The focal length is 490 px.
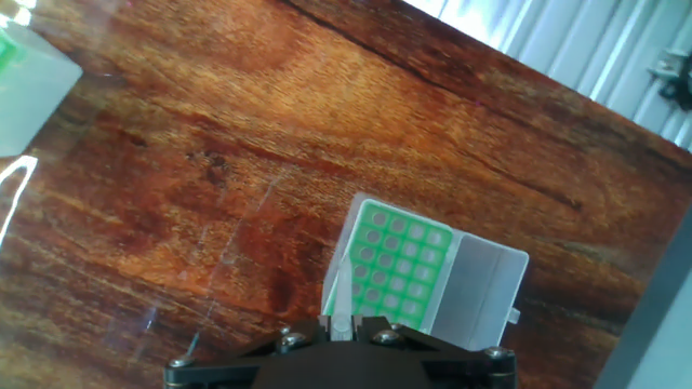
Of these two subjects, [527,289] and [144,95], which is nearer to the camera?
[144,95]

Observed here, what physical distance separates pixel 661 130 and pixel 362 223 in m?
0.388

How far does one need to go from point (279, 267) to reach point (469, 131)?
271 mm

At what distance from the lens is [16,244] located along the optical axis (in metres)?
0.561

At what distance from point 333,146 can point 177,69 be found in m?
0.192

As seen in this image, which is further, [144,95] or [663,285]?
[663,285]

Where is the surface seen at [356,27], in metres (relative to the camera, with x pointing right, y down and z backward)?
(0.008, -0.181, -0.545)

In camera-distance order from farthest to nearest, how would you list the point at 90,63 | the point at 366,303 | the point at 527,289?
the point at 527,289, the point at 90,63, the point at 366,303

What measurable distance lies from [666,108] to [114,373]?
716 mm

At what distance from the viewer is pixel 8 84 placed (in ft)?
1.382

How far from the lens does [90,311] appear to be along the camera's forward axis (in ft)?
1.876

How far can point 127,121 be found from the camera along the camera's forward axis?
1.803ft

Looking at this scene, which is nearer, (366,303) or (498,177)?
(366,303)

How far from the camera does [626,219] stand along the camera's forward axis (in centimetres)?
57.7

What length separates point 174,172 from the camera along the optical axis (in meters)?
0.557

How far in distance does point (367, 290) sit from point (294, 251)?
0.154 metres

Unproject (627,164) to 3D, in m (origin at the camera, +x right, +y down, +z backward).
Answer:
(0.323, -0.029, -0.570)

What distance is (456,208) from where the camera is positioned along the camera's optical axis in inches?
22.44

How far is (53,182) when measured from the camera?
1.820 feet

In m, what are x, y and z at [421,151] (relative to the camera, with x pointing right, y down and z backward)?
(0.083, -0.044, -0.562)

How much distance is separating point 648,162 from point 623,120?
0.191ft

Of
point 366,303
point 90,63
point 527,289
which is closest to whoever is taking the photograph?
point 366,303

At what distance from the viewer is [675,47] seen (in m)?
0.556
